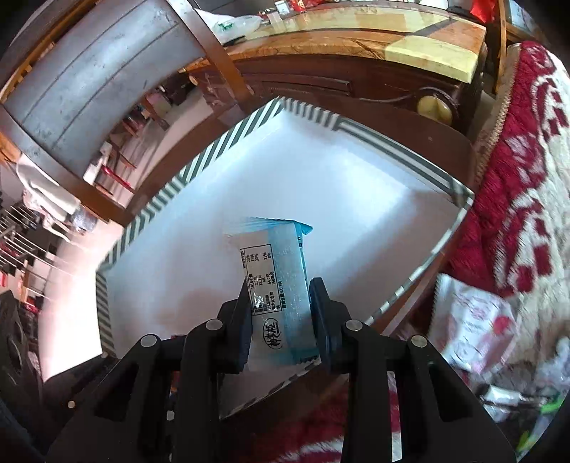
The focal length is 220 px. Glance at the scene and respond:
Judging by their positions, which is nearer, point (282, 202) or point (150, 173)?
point (282, 202)

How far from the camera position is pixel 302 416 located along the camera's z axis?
0.108 metres

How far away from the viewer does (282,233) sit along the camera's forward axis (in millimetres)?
103

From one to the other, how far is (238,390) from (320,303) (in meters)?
0.088

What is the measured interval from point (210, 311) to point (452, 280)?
185 millimetres

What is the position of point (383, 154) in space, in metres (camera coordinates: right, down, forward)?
(0.079, -0.062, 0.151)

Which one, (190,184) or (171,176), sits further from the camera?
(171,176)

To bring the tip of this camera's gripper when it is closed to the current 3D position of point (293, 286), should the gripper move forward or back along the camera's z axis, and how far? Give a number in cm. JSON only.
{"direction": "back", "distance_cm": 3.3}

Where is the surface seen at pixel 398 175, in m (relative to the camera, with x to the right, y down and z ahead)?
(0.090, -0.044, 0.149)

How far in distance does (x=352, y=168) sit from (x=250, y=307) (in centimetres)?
14.0

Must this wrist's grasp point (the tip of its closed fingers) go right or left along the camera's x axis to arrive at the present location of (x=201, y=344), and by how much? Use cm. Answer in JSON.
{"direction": "left", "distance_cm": 3.0}

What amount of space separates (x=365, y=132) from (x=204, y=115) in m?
1.606

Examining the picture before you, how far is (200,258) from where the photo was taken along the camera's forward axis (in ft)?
0.627

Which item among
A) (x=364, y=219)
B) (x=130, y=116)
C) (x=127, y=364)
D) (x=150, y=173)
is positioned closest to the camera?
(x=127, y=364)

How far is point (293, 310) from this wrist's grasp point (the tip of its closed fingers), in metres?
0.034

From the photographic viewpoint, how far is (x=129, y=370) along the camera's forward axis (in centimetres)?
5.0

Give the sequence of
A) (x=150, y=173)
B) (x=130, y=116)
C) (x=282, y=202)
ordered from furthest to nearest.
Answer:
(x=130, y=116) > (x=150, y=173) > (x=282, y=202)

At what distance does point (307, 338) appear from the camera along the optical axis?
9.3 cm

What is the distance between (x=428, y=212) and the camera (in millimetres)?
133

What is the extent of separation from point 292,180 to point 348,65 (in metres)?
0.393

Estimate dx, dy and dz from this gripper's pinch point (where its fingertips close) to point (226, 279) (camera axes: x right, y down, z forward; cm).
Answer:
(-4.7, 0.1, 4.3)

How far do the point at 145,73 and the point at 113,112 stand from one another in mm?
80

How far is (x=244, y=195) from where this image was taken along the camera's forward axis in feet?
0.671

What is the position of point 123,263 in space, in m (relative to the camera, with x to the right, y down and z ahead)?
(-0.199, 0.039, 0.220)

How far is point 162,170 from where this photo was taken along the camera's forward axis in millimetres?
326

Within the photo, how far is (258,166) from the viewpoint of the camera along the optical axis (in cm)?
21.5

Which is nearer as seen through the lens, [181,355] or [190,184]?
[181,355]
